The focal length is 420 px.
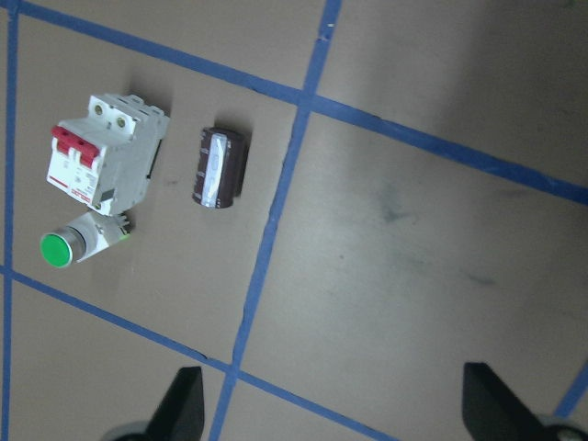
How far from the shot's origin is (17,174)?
362 millimetres

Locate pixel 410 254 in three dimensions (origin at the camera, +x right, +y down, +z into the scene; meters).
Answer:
(0.078, 0.024, 0.297)

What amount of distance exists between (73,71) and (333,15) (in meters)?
0.200

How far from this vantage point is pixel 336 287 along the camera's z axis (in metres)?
0.319

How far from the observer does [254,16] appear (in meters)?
0.276

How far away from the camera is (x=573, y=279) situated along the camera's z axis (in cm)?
27.5

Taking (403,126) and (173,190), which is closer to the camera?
(403,126)

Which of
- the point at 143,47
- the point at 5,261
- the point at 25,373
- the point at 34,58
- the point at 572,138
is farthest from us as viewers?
the point at 25,373

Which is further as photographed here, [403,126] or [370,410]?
[370,410]

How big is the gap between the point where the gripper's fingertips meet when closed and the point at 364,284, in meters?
0.157

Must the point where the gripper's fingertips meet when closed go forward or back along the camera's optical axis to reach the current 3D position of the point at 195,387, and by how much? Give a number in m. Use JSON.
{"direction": "back", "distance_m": 0.025}

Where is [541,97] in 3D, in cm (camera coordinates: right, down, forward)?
(14.3, -7.2, 24.9)

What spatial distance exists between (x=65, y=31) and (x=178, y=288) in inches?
8.38

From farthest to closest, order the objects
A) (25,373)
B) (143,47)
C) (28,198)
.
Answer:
(25,373)
(28,198)
(143,47)

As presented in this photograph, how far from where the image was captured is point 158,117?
0.298m

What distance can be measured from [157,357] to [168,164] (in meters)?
0.180

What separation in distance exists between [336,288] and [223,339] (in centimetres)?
11.3

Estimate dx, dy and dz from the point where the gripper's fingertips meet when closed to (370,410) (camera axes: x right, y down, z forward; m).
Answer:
(0.047, 0.096, 0.184)

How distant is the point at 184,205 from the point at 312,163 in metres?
0.109

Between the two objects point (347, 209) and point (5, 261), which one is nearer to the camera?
point (347, 209)

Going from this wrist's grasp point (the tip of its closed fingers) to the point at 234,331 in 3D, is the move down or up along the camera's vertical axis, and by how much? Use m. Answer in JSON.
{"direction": "down", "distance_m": 0.035}

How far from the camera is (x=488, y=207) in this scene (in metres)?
0.275

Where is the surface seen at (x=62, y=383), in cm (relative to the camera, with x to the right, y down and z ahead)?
(-23.8, 16.6, 42.8)

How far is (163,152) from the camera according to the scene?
321mm

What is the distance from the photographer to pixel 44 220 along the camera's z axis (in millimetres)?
370

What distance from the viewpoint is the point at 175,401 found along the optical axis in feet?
0.398

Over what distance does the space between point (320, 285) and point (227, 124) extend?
5.38 inches
